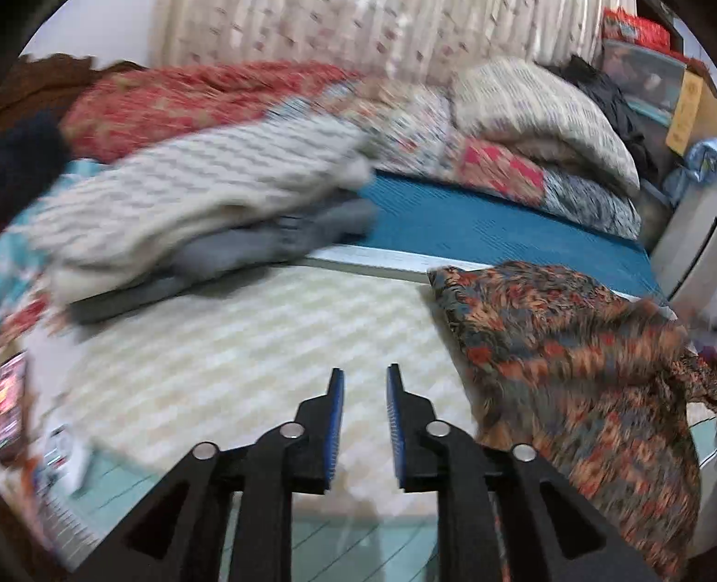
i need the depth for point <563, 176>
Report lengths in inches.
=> Approximately 22.4 in.
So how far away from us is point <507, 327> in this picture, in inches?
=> Approximately 11.3 in.
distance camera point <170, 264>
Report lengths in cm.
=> Approximately 25.9 cm.
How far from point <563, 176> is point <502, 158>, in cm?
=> Approximately 21.5 cm.
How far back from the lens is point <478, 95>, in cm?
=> Approximately 61.7 cm.
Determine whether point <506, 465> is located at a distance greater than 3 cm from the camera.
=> Yes.
